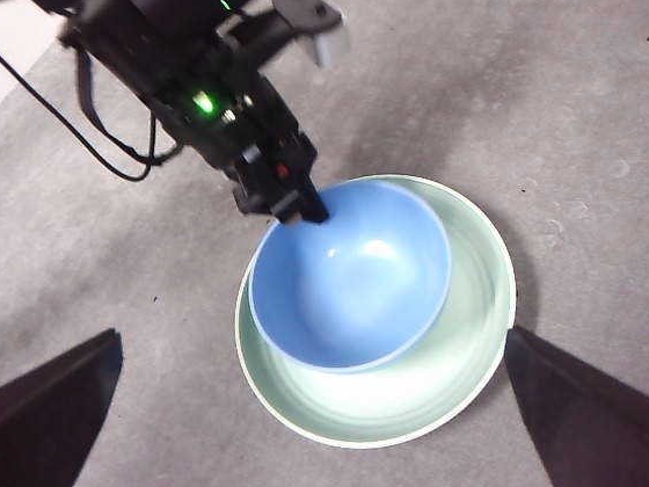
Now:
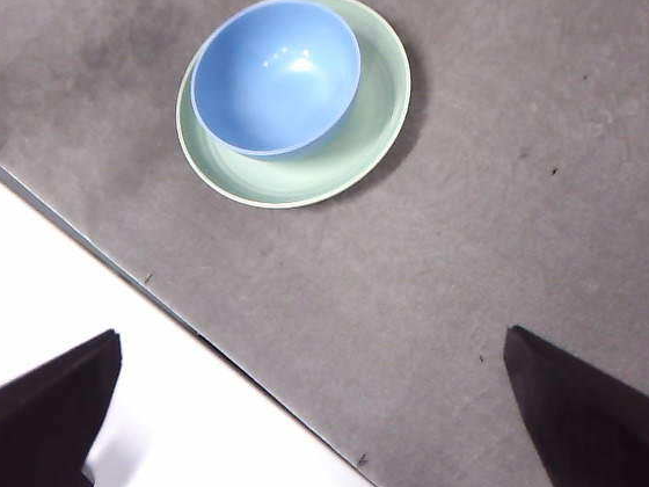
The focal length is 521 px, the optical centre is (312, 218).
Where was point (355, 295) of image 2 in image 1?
[324, 484]
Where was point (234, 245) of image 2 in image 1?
[190, 443]
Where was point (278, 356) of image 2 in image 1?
out of view
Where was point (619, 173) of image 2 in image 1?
[586, 282]
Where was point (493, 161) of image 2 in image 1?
hidden
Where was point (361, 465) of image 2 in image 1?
out of view
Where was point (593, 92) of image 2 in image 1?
[535, 202]
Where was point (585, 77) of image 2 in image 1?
[523, 189]
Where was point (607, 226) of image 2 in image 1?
[591, 346]
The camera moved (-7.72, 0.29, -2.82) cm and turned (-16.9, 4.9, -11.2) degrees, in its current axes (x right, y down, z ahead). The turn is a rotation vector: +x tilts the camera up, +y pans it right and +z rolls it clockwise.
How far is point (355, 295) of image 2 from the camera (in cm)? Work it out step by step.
Same point in image 1: (324, 484)
Lens distortion: small
Without the rotation = (324, 484) rotated by (16.9, -4.9, 11.2) degrees = (247, 306)
Shift in x = 247 - 355 = -108 px
Pixels from centre = 247 - 312 = -65 px
Depth = (focal length · move right - pixels from centre · move ahead) / shift = (521 · (-7.72) - (-65) · (-2.82)) / (-108) = (-4022.12 - 183.3) / (-108) = -4205.42 / (-108) = 38.9 cm
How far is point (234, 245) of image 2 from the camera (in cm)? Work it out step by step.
Same point in image 1: (190, 443)
Lens distortion: small
Without the rotation = (190, 443) rotated by (16.9, -4.9, 11.2) degrees = (127, 251)
Shift in x = 127 - 234 = -107 px
Pixels from centre = 127 - 312 = -185 px
Depth = (focal length · move right - pixels from centre · move ahead) / shift = (521 · (-7.72) - (-185) · (-2.82)) / (-107) = (-4022.12 - 521.7) / (-107) = -4543.82 / (-107) = 42.5 cm
